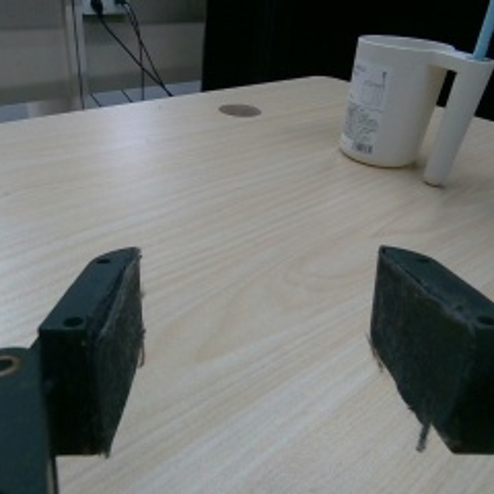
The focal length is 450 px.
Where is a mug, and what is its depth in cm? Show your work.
Location: (387, 97)
Opposite edges: (350, 87), (468, 123)
Size in pixels = √((468 - 350)² + (123 - 87)²) = 123 px
Physical size ≈ 9.6 cm
Depth = focal length × physical size / size in pixels = 450 × 9.6 / 123 = 35.1 cm
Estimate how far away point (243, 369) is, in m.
0.19
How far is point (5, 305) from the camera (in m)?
0.21
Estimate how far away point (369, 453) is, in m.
0.16
